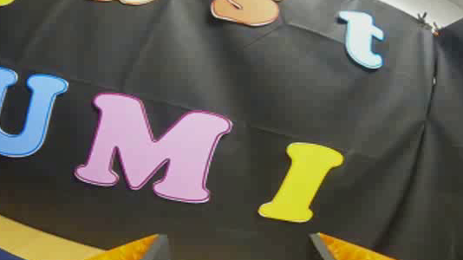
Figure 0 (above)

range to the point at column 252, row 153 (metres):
0.720
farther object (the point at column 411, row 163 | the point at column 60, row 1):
point at column 411, row 163
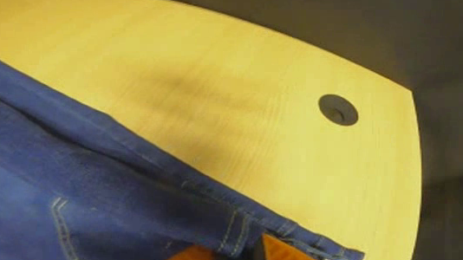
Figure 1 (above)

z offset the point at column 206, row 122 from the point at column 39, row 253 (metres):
0.112
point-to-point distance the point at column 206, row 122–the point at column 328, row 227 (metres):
0.161
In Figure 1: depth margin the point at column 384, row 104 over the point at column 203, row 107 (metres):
0.058
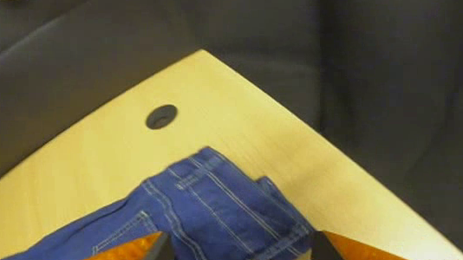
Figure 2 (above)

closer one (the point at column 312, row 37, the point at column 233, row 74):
point at column 233, row 74
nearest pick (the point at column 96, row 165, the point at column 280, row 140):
point at column 280, row 140
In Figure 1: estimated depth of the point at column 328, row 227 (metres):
0.226
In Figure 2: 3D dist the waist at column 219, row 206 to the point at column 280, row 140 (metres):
0.098
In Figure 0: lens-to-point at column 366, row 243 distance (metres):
0.730
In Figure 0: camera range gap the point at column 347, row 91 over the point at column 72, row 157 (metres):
0.122
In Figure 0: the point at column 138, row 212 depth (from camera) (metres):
0.679
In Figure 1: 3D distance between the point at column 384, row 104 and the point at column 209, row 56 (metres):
0.239
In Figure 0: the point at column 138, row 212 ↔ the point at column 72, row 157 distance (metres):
0.245
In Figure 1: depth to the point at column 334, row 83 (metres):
0.331
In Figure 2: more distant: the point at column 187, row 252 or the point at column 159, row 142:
point at column 159, row 142
